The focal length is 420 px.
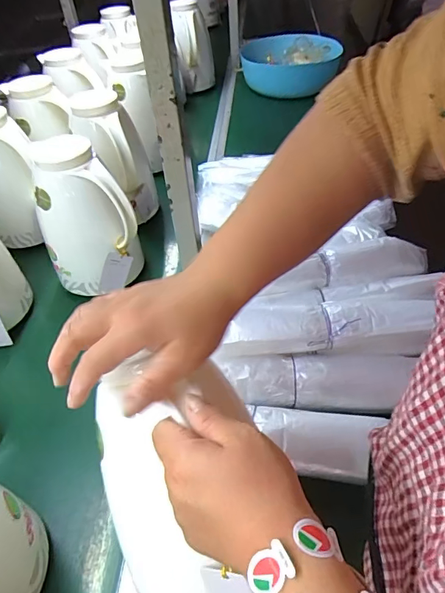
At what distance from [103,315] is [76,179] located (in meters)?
0.406

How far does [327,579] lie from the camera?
20.9 cm

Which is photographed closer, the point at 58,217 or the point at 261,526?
the point at 261,526

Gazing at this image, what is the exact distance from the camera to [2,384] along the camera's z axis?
0.640 meters

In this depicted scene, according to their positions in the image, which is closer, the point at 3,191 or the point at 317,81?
the point at 3,191

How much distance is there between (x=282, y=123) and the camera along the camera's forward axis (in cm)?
138.2

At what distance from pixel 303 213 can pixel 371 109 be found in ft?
0.282

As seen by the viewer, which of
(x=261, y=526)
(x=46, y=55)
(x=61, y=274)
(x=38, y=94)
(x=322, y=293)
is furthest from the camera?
(x=46, y=55)

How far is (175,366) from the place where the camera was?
0.952 ft

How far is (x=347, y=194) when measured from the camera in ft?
1.097

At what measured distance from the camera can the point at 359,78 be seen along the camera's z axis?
313mm

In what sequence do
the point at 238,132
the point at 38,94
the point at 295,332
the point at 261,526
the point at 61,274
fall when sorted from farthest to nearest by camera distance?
the point at 238,132, the point at 38,94, the point at 61,274, the point at 295,332, the point at 261,526

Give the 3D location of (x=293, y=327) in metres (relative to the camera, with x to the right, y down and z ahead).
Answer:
(0.097, 0.043, 0.576)

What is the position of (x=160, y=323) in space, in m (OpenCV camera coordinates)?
(-0.043, 0.019, 0.288)

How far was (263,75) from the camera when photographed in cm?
138.2

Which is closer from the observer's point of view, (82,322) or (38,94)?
(82,322)

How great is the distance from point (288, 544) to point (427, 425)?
0.123 metres

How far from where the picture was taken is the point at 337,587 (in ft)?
0.678

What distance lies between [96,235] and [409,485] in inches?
22.94

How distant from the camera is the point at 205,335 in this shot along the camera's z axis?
0.991 ft

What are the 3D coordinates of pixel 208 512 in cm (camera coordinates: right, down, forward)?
(-0.8, 12.3, 24.0)

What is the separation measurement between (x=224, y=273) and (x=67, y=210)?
1.443 feet

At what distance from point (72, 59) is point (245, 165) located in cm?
48.5
